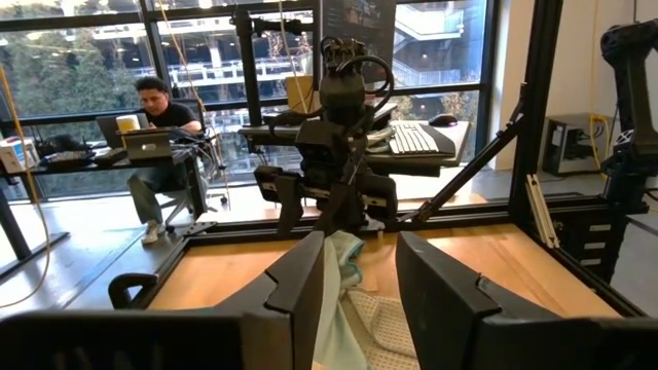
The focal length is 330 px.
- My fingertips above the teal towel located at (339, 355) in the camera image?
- Yes
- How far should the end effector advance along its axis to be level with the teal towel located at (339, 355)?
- Approximately 224 millimetres
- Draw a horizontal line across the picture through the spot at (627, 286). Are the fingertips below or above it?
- Above
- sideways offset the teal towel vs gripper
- 1 millimetre to the left
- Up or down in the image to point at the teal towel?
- Down
